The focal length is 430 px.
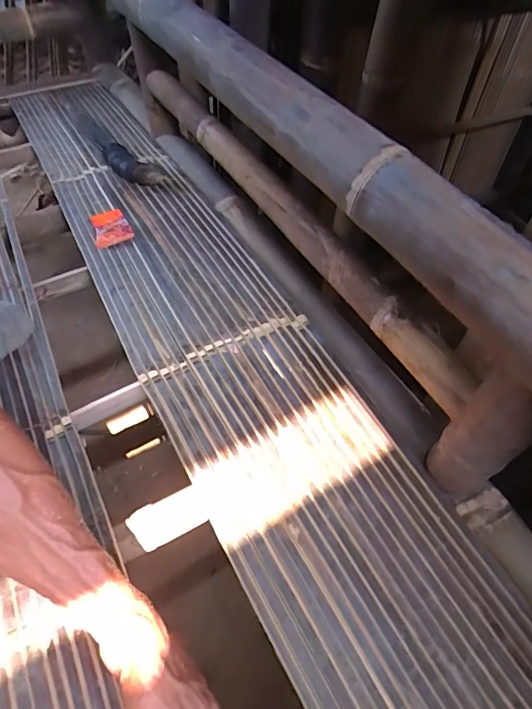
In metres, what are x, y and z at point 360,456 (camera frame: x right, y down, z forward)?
(0.099, 0.107, 0.448)

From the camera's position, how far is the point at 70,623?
36.5 cm

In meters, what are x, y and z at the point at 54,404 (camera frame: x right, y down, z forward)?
(-0.238, 0.056, 0.481)

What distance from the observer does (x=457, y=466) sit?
38.8cm

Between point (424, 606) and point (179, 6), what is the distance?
2.357ft

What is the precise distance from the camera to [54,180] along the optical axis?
743mm

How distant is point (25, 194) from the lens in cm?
129.3

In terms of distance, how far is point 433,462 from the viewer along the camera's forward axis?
0.42 metres

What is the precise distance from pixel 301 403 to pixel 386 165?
0.26 metres

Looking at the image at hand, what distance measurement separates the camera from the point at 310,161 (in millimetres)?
394

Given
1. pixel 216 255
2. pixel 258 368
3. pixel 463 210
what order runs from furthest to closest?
1. pixel 216 255
2. pixel 258 368
3. pixel 463 210

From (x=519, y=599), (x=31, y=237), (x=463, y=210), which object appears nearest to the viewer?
(x=463, y=210)

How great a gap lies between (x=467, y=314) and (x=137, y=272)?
45.3 cm

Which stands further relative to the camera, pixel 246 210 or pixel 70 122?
pixel 70 122

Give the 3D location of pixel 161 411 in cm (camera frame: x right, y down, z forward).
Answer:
(-11.7, 6.3, 47.9)

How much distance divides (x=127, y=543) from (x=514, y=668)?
1.159ft

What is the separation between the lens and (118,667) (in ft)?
0.99

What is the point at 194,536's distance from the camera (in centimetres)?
72.5

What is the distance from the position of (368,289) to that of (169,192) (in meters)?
0.44

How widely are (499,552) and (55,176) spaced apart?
839mm

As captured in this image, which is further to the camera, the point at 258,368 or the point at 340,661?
the point at 258,368

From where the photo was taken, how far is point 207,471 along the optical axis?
1.448 feet

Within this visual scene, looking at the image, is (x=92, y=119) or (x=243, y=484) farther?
(x=92, y=119)
